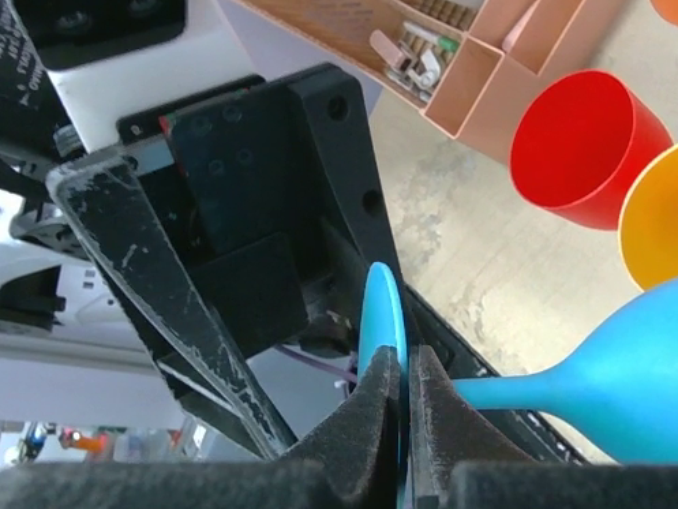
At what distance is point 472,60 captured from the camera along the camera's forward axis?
558mm

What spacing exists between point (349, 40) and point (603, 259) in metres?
0.460

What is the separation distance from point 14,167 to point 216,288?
113 mm

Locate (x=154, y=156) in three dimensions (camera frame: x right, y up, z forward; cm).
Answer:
(-5.4, 2.9, 18.5)

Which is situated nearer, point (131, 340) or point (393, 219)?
point (393, 219)

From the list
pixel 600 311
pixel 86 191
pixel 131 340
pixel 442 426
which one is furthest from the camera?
pixel 131 340

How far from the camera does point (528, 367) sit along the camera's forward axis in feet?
1.661

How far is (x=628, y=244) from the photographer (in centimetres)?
28.2

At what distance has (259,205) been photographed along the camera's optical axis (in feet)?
0.686

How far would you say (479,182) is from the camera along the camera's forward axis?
615 millimetres

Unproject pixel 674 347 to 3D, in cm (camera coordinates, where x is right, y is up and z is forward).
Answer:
(9.1, -2.5, 15.0)

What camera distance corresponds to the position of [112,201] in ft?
0.574

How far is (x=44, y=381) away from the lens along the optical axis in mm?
966

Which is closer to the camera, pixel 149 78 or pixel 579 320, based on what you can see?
pixel 149 78

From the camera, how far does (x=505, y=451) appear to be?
0.256ft

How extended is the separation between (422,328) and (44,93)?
0.458 metres

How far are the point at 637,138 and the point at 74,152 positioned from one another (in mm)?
259

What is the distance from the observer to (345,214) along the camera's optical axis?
0.644ft

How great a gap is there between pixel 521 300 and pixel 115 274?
42.5 cm

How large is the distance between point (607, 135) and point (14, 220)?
1.160 ft

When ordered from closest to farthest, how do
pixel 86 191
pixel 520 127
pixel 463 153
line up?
pixel 86 191 → pixel 520 127 → pixel 463 153

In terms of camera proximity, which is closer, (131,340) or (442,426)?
(442,426)

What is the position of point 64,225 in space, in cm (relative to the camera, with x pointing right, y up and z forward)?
(-13.9, 1.4, 32.3)
